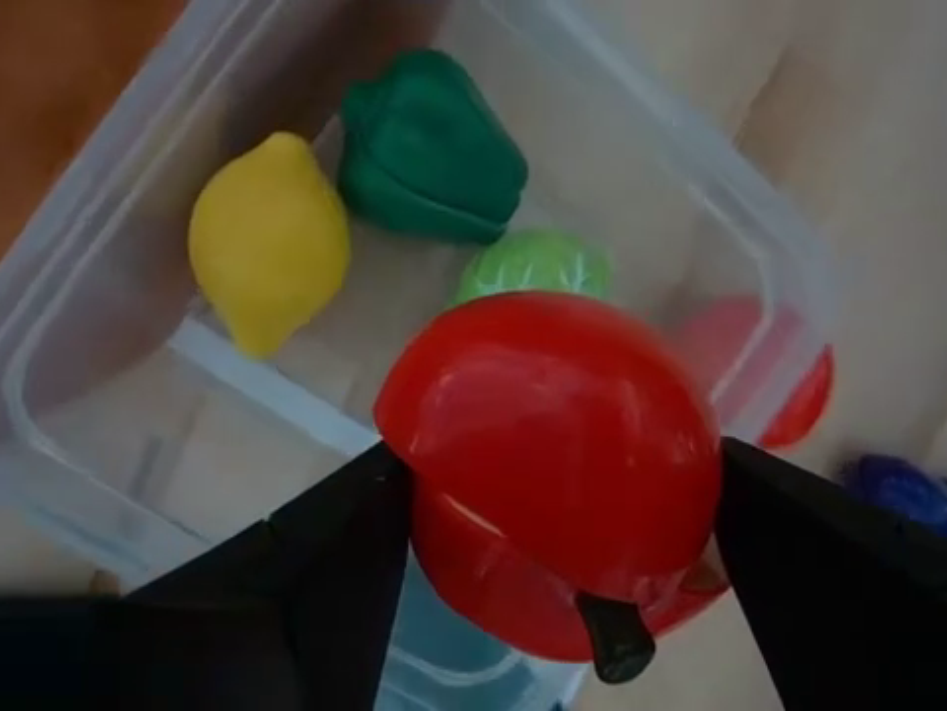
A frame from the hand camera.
**A person faces the camera. To push the red toy fruit at (549, 465) toward the tupperware, which way should they slide it, their left or right?**
right

**Using column numbers that increase to the right, is the column of the yellow lemon the smaller number compared with the red toy fruit at (549, 465)?**
yes

**To keep the tupperware in the shot while discarding one half, left or right, which half goes?**
right

**To touch the dark green pepper at (431, 147) and then the yellow lemon, should the gripper travel to the right or left?**
left

**Rotating the picture 90 degrees counterclockwise, which would sit farther left, the yellow lemon or the red toy fruit at (549, 465)?**
the yellow lemon

**Which statement about distance from the camera is false: the red toy fruit at (549, 465) is nearer or the yellow lemon is nearer?**
the yellow lemon is nearer

